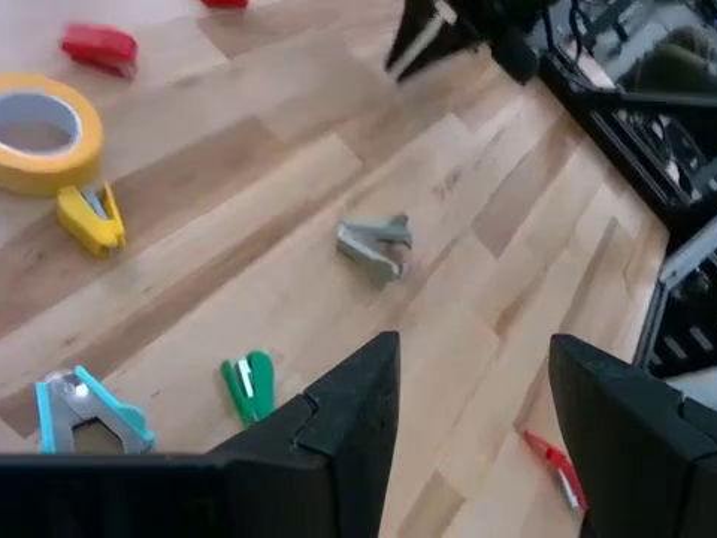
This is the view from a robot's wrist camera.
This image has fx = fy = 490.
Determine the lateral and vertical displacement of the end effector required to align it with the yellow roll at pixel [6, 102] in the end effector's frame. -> Left by 9.4 in, then up by 2.1 in
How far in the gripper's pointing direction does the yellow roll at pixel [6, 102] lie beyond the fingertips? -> 6.9 in
